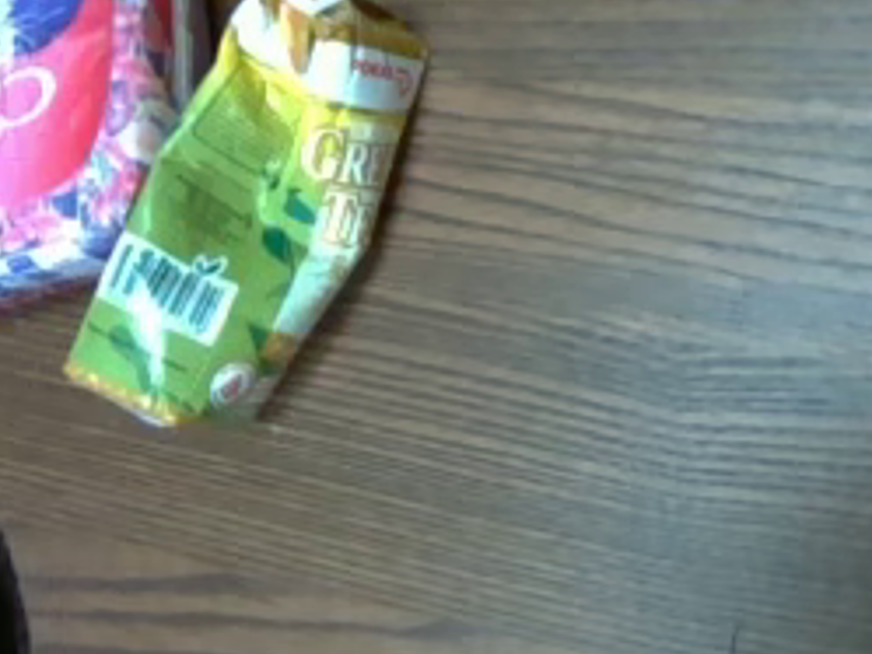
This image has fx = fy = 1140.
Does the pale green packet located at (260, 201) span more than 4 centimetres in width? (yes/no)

Yes.

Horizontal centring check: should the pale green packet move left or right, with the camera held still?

Right.

